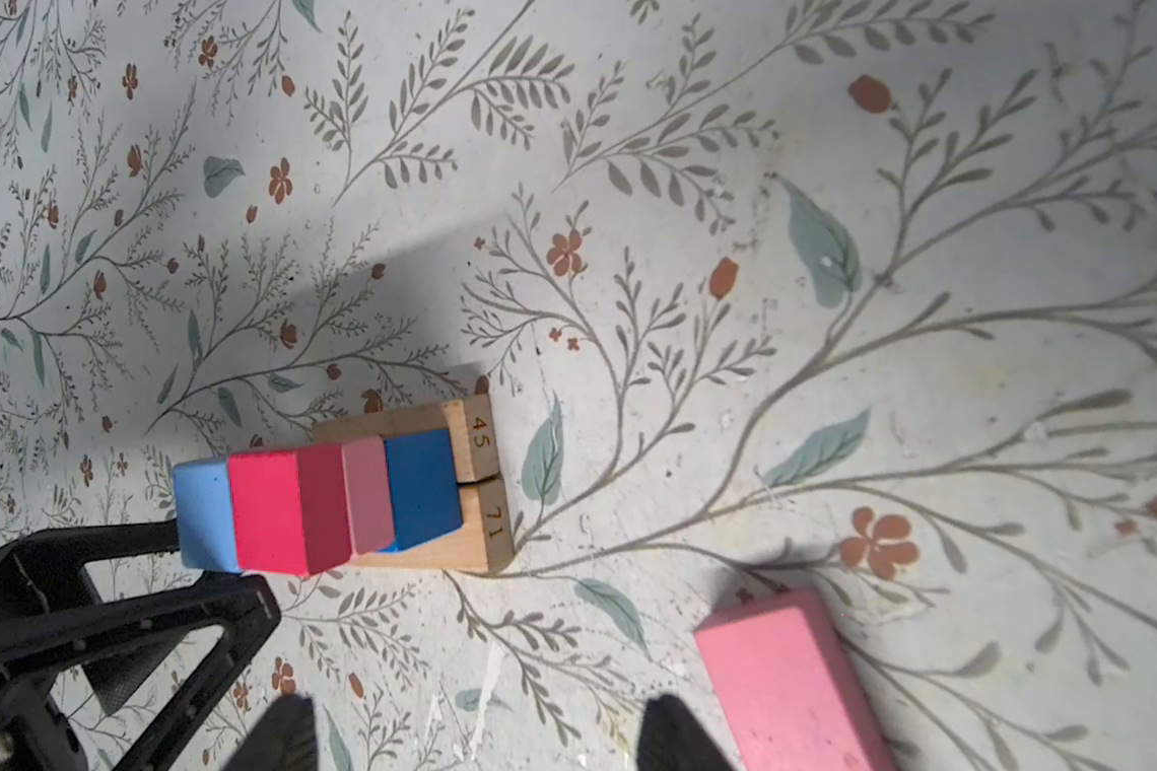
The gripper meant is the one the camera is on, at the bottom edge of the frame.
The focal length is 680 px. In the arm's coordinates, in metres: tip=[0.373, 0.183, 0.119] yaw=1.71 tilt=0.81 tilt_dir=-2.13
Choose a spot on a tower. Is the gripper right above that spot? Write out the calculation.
Tower: pixel (372, 502)
Where the gripper would land: (728, 551)
Offset right in the picture ≈ -0.079 m
Offset up in the picture ≈ 0.011 m
Picture right, in the arm's axes = (cos(yaw), sin(yaw)) = (cos(1.71), sin(1.71)) = (-0.139, 0.990)
Picture up, in the arm's axes = (-sin(yaw), cos(yaw)) = (-0.990, -0.139)
Move = offset right × picture right + offset up × picture up = -0.079 × (-0.139, 0.990) + 0.011 × (-0.990, -0.139) = (0.000, -0.080) m
Target = tip + move = (0.373, 0.183) + (0.000, -0.080) = (0.373, 0.103) m
Length of the move = √(0.000² + (-0.080)²) = 0.080 m
Lined up (within 0.02 m)? 0.080 ≥ 0.02, so no
